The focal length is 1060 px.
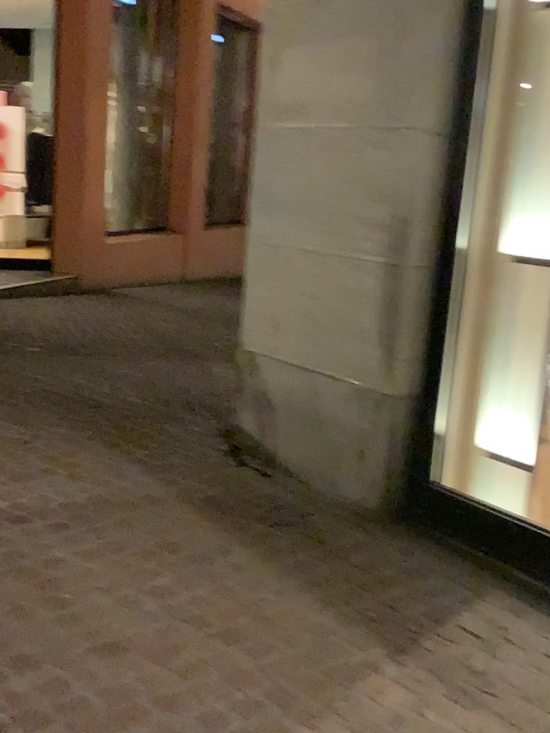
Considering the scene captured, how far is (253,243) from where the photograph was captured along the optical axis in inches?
161

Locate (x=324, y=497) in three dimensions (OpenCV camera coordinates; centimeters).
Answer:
(18, 48, 391)

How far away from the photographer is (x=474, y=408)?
3843mm

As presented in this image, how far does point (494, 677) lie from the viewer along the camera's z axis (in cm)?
273

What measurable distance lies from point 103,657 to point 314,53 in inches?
91.4

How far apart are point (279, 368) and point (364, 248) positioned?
64 cm

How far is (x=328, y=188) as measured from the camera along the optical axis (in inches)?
155

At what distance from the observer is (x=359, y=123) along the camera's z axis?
3.67m

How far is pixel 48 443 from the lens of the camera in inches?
163

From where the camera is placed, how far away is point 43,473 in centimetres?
385

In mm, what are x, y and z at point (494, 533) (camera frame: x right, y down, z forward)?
(694, 530, 3414)

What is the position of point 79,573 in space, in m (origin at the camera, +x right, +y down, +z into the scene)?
(-0.58, 0.61, 3.09)

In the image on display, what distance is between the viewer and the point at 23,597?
2894 millimetres

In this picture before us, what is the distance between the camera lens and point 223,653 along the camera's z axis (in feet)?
8.90
